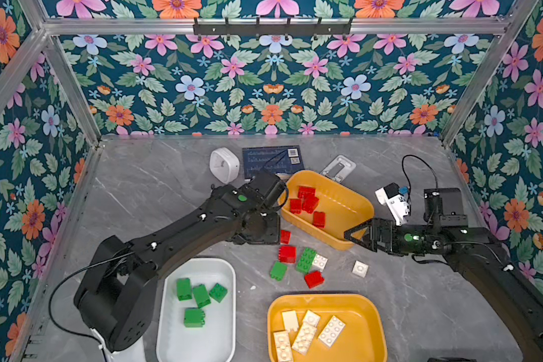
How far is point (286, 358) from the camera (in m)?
0.794
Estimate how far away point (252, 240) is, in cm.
75.4
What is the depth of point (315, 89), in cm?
112.2
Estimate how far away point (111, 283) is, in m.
0.509
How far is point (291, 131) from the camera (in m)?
1.240
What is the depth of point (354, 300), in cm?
82.5
